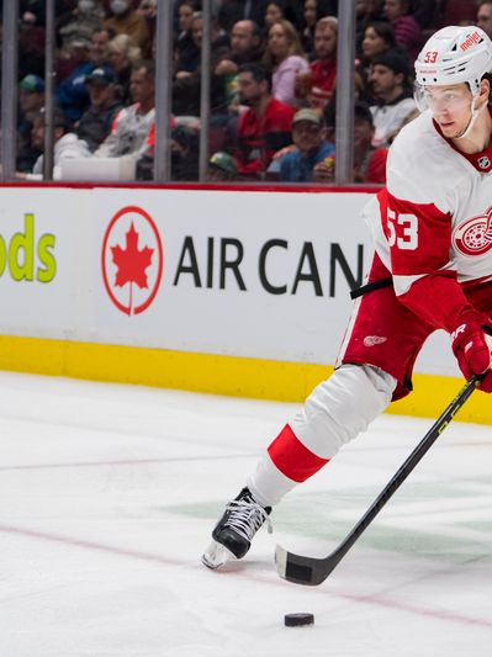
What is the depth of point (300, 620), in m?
5.516
